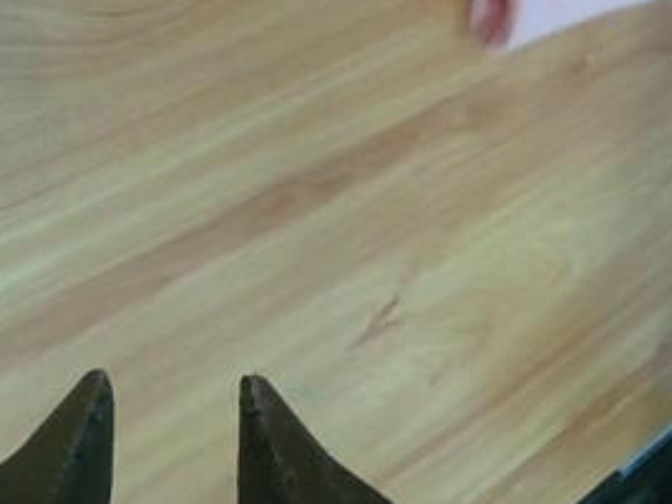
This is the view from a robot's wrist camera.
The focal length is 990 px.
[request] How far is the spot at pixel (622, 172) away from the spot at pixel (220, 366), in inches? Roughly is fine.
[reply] around 8in
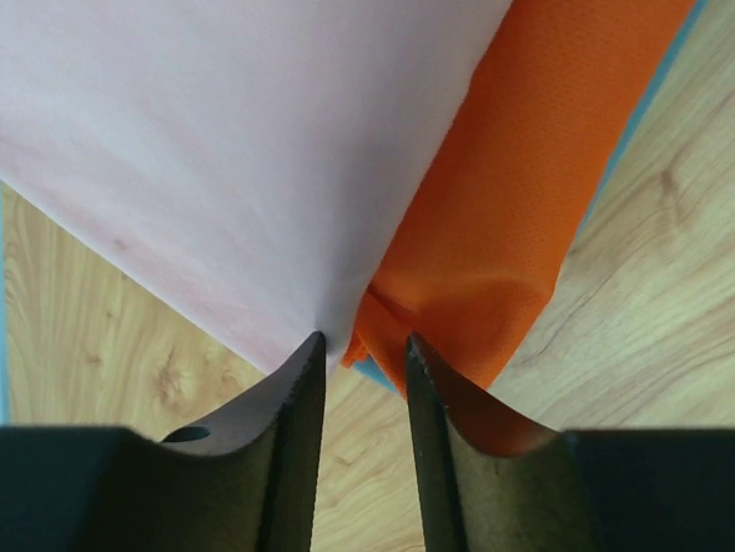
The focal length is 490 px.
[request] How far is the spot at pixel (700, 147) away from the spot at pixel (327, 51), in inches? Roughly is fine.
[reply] around 4in
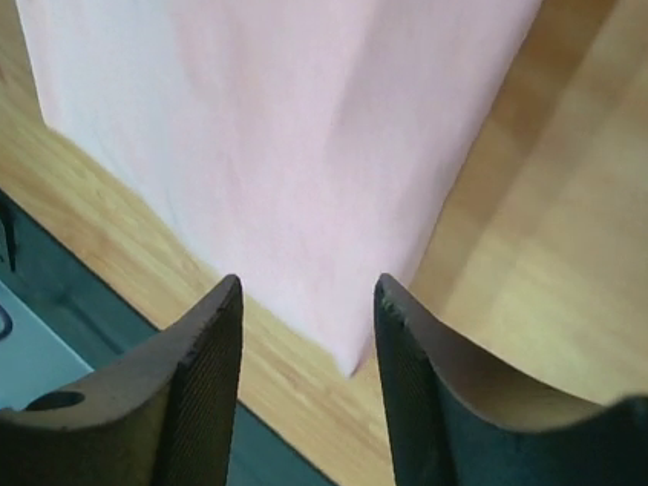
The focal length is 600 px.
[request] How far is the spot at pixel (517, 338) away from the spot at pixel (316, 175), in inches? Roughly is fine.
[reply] around 4in
